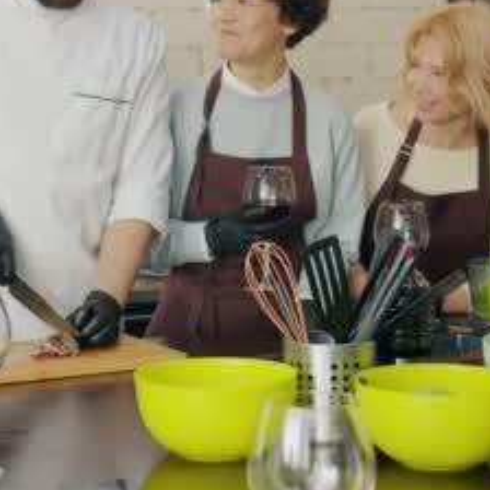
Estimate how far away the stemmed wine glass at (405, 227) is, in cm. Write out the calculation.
Edges: (373, 225), (428, 225)
Real size ≈ 9.5 cm
Size in the image = 428 - 373 = 55 px
Focal length ≈ 1420 px
Distance from the camera = focal length · real size / size in the image = 1420 · 9.5 / 55 = 245.3 cm
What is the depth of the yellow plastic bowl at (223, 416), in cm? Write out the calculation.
Edges: (133, 386), (293, 386)
Real size ≈ 19.0 cm
Size in the image = 293 - 133 = 160 px
Distance from the camera = focal length · real size / size in the image = 1420 · 19.0 / 160 = 168.6 cm
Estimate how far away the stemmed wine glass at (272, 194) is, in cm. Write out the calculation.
Edges: (269, 162), (269, 218)
Real size ≈ 9.8 cm
Size in the image = 218 - 162 = 56 px
Distance from the camera = focal length · real size / size in the image = 1420 · 9.8 / 56 = 248.5 cm
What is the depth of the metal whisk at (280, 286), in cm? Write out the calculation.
Edges: (261, 240), (289, 344)
Real size ≈ 14.4 cm
Size in the image = √((289 - 261)² + (344 - 240)²) = 108 px
Distance from the camera = focal length · real size / size in the image = 1420 · 14.4 / 108 = 189.3 cm
